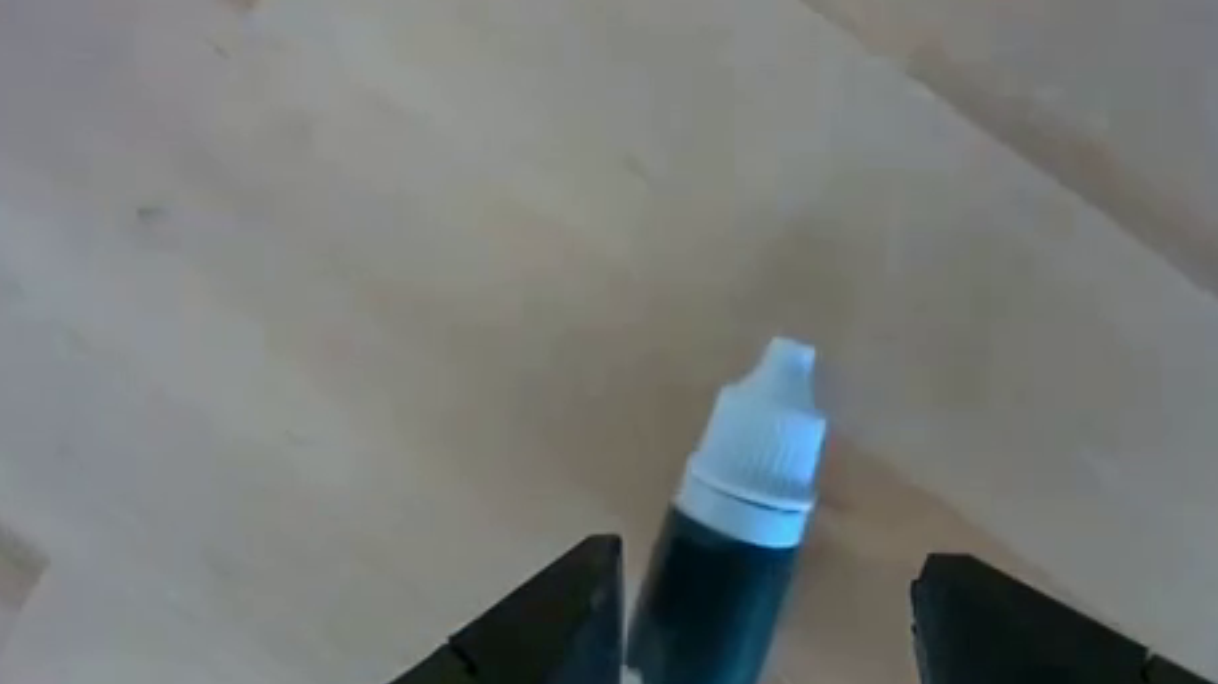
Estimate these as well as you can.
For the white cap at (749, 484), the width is 1.6 centimetres.
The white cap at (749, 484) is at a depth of 11.3 centimetres.
